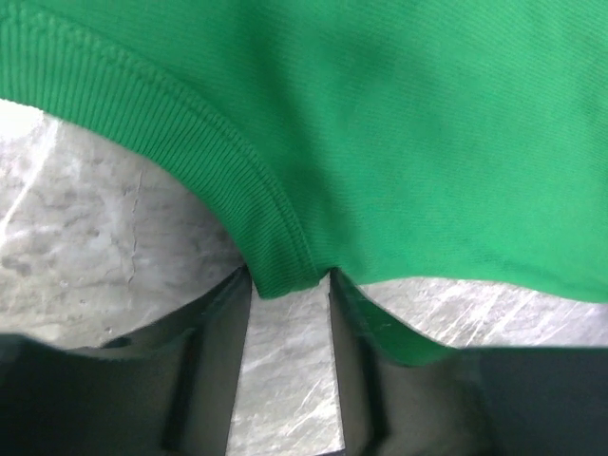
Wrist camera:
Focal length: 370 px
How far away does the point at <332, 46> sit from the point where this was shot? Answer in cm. About 11.7 cm
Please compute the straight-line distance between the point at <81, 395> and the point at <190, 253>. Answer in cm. About 9.5 cm
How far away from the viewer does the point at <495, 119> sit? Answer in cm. About 16.1 cm
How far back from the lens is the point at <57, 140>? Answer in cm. About 10.2 cm
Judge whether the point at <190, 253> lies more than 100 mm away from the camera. Yes
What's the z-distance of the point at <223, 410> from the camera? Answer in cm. About 10.2 cm
